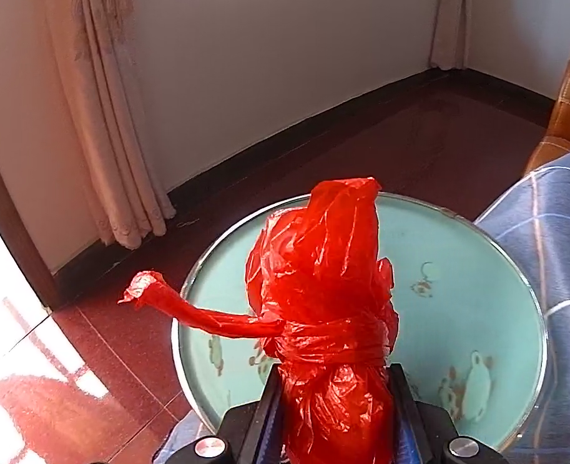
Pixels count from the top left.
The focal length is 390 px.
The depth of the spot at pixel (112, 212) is 926 millimetres.
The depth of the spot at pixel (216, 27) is 1058 millimetres.
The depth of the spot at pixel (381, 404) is 89 millimetres.
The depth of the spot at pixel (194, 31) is 1009 millimetres.
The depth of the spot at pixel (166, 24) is 928 millimetres.
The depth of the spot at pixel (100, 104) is 776 millimetres.
